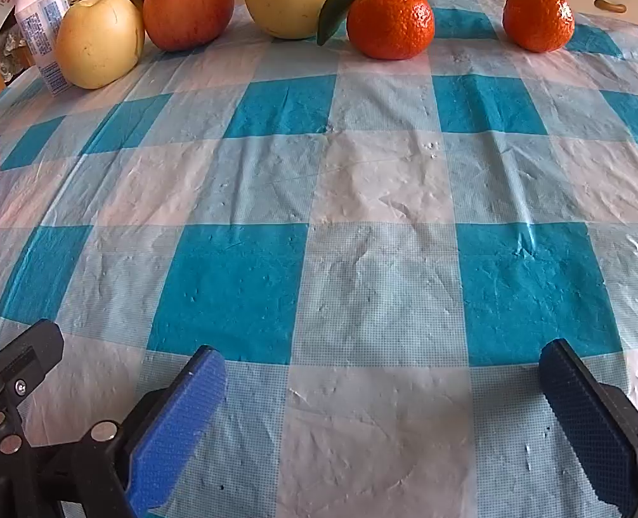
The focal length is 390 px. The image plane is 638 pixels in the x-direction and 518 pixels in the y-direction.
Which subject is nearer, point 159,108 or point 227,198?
point 227,198

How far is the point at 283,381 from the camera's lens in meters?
0.117

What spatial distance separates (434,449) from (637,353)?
78mm

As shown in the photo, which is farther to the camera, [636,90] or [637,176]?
[636,90]

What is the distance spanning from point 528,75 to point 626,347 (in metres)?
0.173

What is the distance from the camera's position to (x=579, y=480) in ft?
0.266

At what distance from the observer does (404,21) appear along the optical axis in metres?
0.189

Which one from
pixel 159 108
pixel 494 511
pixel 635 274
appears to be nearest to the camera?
pixel 494 511

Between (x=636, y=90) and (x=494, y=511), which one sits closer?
(x=494, y=511)

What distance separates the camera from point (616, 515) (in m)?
0.071

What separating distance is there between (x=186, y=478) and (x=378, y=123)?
170 millimetres

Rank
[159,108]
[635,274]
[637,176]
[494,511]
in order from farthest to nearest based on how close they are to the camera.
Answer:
[159,108]
[637,176]
[635,274]
[494,511]

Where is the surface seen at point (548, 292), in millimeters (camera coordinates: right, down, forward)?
(78, 13, 117)

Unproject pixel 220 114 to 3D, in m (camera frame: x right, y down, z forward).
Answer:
(-0.058, -0.080, 0.206)

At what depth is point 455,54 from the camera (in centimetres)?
21.2

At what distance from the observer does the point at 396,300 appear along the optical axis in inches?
4.97

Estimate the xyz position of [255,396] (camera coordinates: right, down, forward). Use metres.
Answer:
(-0.021, 0.043, 0.115)

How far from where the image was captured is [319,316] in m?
0.128

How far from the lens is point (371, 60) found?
21.8cm

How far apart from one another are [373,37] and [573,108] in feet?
0.407

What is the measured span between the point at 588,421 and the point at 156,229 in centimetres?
17.1

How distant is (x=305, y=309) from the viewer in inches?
5.11

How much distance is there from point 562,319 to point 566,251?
0.029 metres
